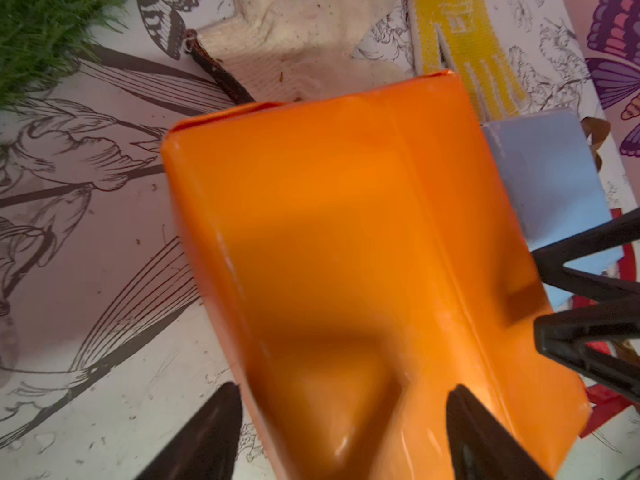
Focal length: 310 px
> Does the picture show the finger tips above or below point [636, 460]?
above
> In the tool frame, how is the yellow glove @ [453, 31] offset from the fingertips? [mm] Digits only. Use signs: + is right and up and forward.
+114, +118, +319
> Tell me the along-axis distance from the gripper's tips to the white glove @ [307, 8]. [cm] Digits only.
23
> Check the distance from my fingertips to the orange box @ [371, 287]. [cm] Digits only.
3
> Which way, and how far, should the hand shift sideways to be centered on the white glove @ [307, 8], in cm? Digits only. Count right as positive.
-3
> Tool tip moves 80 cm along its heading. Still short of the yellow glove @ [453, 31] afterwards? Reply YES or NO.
NO
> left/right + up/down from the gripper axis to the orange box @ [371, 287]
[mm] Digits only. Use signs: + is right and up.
+8, +25
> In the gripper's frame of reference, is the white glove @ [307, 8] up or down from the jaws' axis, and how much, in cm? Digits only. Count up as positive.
+13
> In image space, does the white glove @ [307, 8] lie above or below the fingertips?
above
